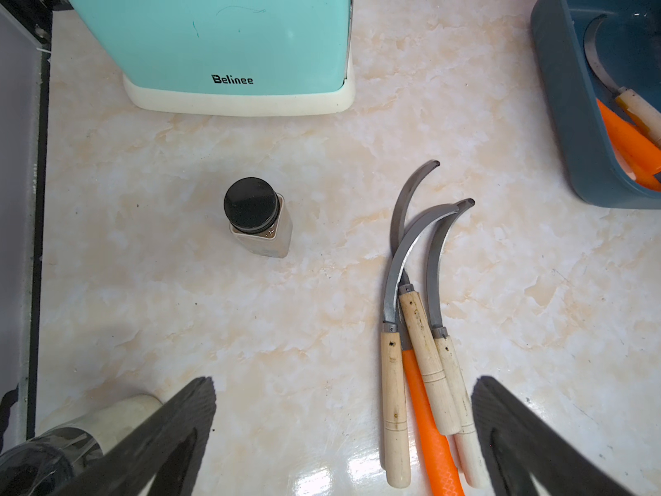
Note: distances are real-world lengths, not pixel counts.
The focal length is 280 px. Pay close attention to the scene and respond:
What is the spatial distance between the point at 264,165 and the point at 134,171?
150 mm

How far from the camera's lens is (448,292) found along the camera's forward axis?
1.040ft

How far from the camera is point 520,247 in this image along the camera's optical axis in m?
0.33

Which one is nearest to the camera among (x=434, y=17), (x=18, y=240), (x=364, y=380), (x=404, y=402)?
(x=404, y=402)

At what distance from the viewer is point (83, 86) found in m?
0.35

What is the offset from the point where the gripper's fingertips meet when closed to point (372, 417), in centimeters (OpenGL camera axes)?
(4.0, -11.4, -19.0)

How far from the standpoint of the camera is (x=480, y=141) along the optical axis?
362mm

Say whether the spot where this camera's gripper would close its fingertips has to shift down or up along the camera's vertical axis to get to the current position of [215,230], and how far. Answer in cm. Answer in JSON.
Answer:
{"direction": "up", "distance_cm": 6.7}

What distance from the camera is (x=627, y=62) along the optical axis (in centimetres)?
40.2

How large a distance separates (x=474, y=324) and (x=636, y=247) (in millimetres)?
244

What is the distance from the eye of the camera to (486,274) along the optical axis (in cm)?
32.3

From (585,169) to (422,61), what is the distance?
0.814ft

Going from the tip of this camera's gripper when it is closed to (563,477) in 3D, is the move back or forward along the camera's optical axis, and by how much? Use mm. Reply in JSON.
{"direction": "back", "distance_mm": 38}

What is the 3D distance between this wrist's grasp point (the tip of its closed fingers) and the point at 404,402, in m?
0.21

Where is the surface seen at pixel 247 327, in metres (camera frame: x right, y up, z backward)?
(-0.087, -0.079, -0.300)

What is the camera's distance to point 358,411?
0.944 ft

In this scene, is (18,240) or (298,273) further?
(18,240)

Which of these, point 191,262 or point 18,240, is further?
point 18,240

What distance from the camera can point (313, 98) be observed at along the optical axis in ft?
1.08

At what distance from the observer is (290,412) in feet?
0.94

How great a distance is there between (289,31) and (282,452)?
37.4cm

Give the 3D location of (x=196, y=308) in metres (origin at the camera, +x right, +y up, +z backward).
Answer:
(-0.142, -0.060, -0.302)

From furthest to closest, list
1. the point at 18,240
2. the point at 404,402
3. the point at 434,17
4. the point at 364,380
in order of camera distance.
the point at 434,17, the point at 18,240, the point at 364,380, the point at 404,402

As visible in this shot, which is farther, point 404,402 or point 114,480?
point 404,402

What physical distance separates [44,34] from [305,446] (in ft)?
2.00

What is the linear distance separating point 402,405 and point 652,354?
30.8cm

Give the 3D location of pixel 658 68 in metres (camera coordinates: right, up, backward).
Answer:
(0.511, 0.261, -0.402)
